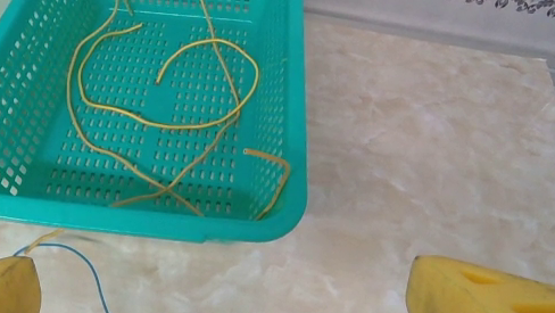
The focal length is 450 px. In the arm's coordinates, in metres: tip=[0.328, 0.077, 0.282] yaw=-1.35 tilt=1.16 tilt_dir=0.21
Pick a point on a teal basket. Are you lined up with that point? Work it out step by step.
Teal basket: at (2, 155)
Where the gripper would land if lowered vertically: below the image
Error right in the image ≈ -0.175 m
Error up in the image ≈ 0.177 m
Image right, in the arm's axes = (cos(yaw), sin(yaw)) = (cos(-1.35), sin(-1.35)) = (0.219, -0.976)
Image up, in the arm's axes = (-sin(yaw), cos(yaw)) = (0.976, 0.219)
Move = error right * image right + error up * image up = -0.175 * (0.219, -0.976) + 0.177 * (0.976, 0.219) = (0.134, 0.210) m
New position = tip + move = (0.328, 0.077) + (0.134, 0.210) = (0.462, 0.287) m
Distance to move = sqrt(0.134^2 + 0.210^2) = 0.249 m
Lined up (within 0.02 m)? 0.249 >= 0.02, so no
